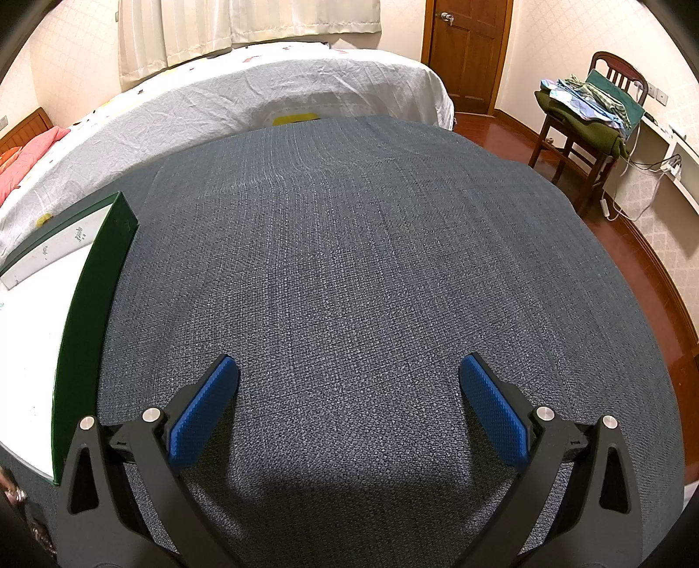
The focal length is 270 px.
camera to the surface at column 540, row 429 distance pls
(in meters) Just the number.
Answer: 0.054
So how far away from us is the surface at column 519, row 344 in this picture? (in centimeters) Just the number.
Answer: 11.7
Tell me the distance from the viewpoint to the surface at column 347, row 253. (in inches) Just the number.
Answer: 6.1
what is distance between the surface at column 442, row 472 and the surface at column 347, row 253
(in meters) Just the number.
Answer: 0.124
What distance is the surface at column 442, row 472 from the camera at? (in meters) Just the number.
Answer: 0.084
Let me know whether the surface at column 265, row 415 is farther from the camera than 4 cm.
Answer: Yes
